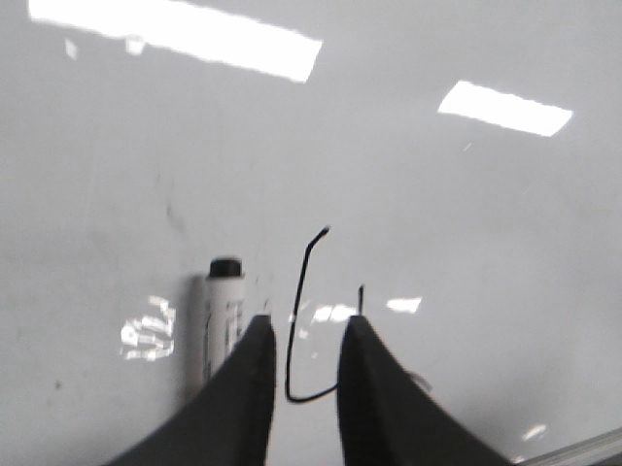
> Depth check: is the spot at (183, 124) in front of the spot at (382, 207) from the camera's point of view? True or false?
true
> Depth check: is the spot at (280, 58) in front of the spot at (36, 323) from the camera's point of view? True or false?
false
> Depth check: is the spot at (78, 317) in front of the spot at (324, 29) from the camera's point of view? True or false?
true
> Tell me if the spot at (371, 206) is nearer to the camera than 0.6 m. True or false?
true
